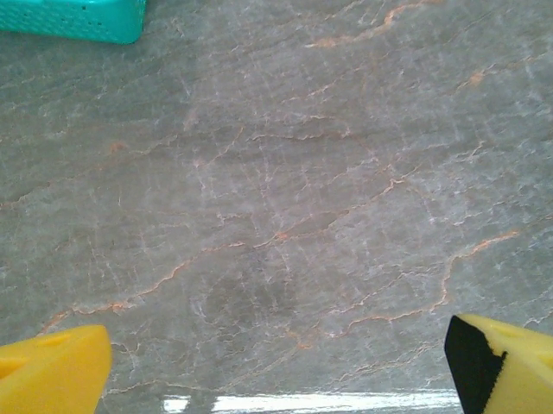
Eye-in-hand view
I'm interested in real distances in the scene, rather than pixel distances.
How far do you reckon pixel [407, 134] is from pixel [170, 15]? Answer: approx 0.273m
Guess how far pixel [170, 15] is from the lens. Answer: Pixel [170, 15] sits about 0.349m away.
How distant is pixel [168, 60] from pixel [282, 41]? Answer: roughly 0.119m
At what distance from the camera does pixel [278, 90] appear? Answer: Close to 0.344m.
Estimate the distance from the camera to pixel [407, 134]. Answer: It's 0.345m away.
